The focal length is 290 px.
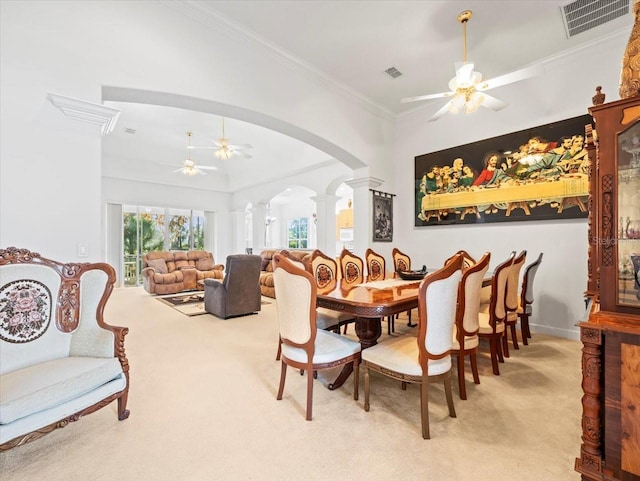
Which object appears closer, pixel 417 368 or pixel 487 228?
pixel 417 368

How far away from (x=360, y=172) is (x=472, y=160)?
172cm

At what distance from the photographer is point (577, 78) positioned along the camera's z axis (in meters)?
3.62

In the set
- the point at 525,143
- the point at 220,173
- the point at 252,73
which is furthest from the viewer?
the point at 220,173

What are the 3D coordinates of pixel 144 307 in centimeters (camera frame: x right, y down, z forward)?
(-330, 126, 554)

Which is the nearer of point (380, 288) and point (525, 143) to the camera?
point (380, 288)

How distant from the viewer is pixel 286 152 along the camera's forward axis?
7410 mm

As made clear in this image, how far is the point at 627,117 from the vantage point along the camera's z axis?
4.40ft

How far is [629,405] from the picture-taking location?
3.99 feet

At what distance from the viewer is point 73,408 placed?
1.68 metres

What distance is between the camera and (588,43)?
348 centimetres

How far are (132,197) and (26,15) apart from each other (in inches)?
263

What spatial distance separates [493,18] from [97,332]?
15.1 feet

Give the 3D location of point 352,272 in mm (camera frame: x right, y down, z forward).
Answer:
(403, 396, 3650)

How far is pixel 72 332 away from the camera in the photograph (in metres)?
2.06

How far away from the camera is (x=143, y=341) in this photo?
3578 mm

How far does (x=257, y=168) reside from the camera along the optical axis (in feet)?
27.9

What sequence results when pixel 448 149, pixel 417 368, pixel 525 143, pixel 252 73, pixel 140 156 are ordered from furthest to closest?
pixel 140 156, pixel 448 149, pixel 525 143, pixel 252 73, pixel 417 368

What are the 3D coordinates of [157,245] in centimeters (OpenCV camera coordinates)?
(-489, 15, 888)

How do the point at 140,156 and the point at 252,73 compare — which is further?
the point at 140,156

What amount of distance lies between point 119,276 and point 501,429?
8986 mm

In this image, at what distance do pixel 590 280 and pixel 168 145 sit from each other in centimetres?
844

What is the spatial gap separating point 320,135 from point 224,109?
4.45 ft
